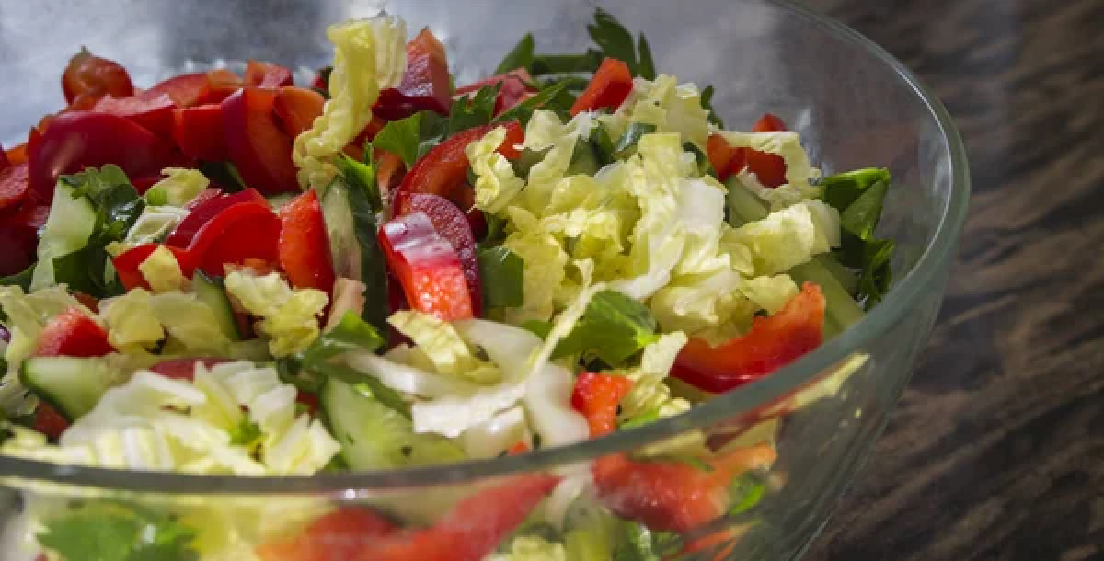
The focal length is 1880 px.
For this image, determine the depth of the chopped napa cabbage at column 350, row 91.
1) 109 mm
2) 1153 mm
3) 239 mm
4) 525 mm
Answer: 4
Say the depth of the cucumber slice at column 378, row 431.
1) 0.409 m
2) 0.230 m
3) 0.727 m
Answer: 1
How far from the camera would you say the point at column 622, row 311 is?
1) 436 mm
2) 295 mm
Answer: 1
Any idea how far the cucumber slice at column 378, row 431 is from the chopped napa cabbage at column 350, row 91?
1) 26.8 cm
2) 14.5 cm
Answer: 2
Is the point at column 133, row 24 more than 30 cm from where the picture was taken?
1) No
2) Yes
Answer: 2
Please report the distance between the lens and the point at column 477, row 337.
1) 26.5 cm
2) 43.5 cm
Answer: 2
